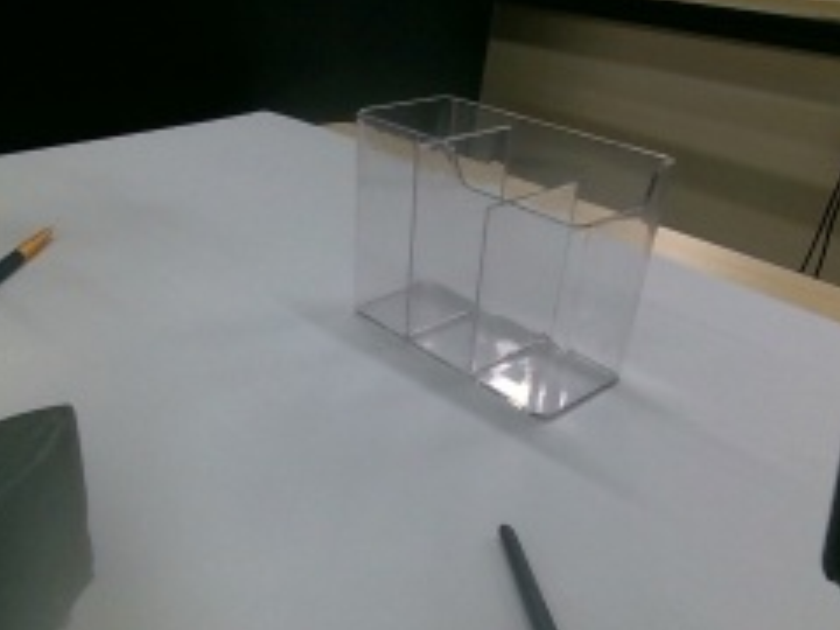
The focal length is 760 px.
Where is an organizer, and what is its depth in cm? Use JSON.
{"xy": [505, 229], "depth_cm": 29.2}
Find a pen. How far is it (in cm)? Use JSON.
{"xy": [33, 246], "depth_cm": 43.3}
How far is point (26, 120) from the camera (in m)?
0.85
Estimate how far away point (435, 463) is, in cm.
28.9
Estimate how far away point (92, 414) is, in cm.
30.7
